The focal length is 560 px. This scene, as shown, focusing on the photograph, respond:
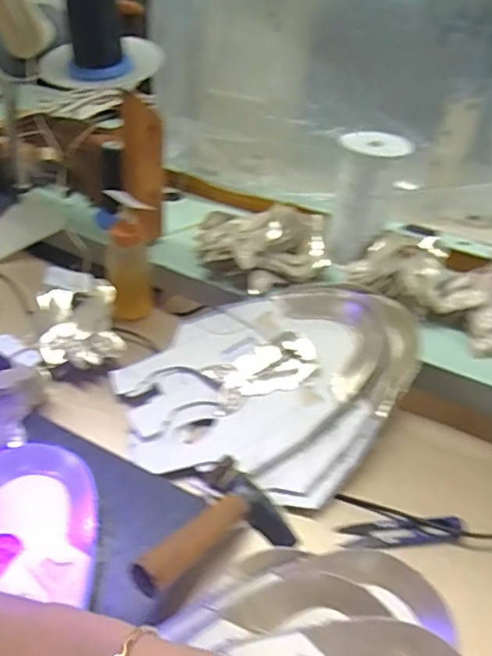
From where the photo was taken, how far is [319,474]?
494mm

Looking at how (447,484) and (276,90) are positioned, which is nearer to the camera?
(447,484)

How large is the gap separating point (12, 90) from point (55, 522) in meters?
0.895

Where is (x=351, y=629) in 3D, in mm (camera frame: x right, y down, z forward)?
(69, 200, 382)

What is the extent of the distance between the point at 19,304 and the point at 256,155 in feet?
1.384

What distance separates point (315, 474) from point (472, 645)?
161 mm

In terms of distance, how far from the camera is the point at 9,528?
0.419m

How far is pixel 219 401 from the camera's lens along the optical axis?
544 mm

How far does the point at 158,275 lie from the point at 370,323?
279mm

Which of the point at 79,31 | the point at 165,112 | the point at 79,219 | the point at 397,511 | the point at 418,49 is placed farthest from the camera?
the point at 165,112

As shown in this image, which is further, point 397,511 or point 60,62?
point 60,62

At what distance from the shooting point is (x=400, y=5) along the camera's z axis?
2.230 feet

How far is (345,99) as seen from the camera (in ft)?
2.522

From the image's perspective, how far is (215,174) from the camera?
35.10 inches

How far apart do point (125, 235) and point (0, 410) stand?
23.0 centimetres

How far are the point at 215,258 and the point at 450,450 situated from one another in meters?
0.332

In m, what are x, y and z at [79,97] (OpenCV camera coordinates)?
(-0.327, -0.452, 1.072)

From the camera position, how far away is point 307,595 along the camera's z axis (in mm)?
398

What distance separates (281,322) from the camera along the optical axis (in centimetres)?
58.2

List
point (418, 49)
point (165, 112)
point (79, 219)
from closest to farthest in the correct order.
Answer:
point (418, 49), point (79, 219), point (165, 112)

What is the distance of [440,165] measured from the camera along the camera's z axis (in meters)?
0.793

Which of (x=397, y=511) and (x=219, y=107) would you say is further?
(x=219, y=107)

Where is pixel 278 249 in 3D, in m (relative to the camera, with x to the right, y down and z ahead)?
(0.039, -0.096, 0.692)
